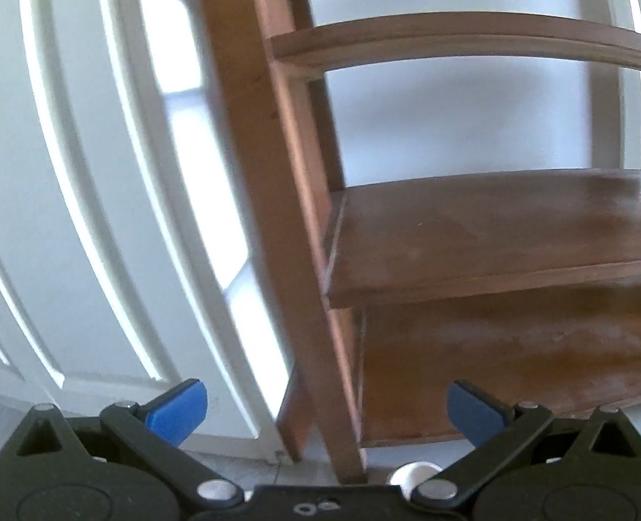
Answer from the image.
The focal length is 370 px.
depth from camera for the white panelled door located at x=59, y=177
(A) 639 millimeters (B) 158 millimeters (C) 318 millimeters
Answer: (C)
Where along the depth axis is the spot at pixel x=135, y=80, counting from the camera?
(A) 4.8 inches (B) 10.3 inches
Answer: (B)
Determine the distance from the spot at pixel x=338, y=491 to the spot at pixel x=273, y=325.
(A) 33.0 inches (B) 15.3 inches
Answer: (B)
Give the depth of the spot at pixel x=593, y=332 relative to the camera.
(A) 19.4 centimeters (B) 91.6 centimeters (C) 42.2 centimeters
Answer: (C)
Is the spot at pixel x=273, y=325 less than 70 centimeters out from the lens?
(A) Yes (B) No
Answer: (A)
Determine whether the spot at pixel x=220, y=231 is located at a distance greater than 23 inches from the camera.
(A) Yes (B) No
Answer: (B)
